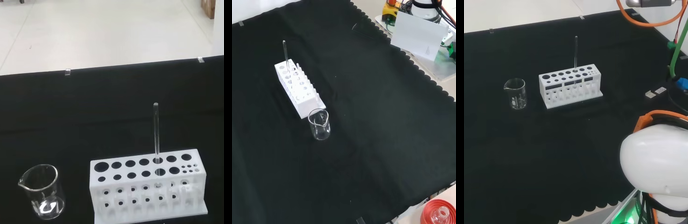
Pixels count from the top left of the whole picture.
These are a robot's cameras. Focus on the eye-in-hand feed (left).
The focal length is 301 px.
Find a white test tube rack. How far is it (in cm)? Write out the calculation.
Pixel: (147, 189)
Opposite edges: (91, 194), (205, 180)
Apparent size = sqrt((205 - 91)^2 + (194 - 180)^2) = 115 px
Actual size: about 22.6 cm
Depth = focal length * actual size / apparent size = 301 * 22.6 / 115 = 59.2 cm
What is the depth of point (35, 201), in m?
0.586
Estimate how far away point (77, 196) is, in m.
0.667
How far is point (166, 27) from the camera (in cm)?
329.0
